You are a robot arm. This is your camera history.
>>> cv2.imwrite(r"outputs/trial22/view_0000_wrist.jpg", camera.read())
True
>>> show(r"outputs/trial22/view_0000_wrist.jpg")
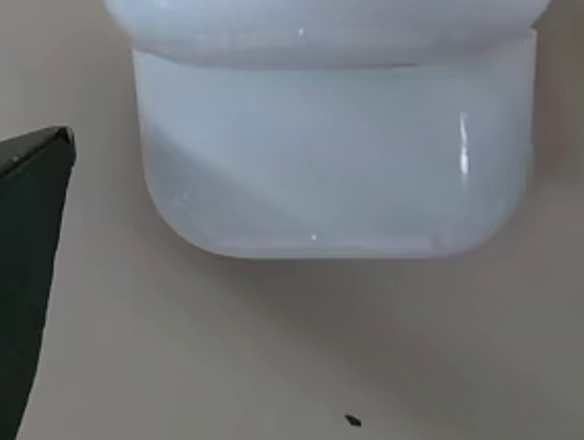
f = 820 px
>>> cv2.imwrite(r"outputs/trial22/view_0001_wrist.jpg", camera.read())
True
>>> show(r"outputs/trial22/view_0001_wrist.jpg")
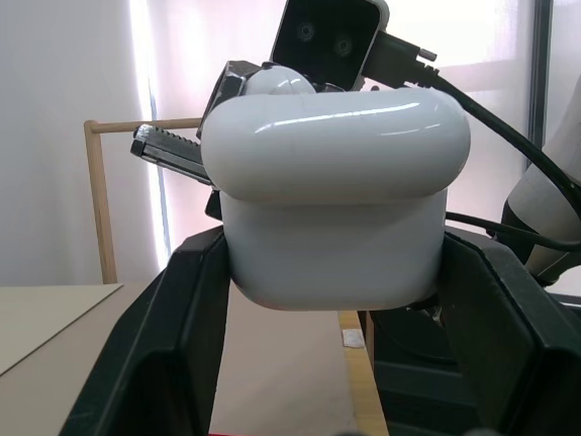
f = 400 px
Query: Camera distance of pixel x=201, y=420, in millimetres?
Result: 70
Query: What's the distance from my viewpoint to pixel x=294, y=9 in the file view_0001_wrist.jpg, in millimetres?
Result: 172
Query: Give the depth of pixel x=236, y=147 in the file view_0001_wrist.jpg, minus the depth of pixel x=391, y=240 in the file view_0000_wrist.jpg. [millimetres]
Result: -26
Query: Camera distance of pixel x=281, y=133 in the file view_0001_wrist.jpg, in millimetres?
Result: 74
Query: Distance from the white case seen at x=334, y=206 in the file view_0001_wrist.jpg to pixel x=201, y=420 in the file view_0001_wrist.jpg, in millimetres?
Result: 48
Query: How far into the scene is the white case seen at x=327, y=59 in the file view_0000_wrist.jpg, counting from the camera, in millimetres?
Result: 87
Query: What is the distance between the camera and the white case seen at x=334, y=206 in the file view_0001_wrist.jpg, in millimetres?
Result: 84
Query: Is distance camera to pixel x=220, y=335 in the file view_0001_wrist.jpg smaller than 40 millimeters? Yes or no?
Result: no
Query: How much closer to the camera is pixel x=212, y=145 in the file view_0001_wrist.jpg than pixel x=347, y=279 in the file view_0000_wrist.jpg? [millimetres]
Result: 40
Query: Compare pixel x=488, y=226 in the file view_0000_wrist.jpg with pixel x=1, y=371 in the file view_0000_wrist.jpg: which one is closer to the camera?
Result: pixel x=1, y=371 in the file view_0000_wrist.jpg
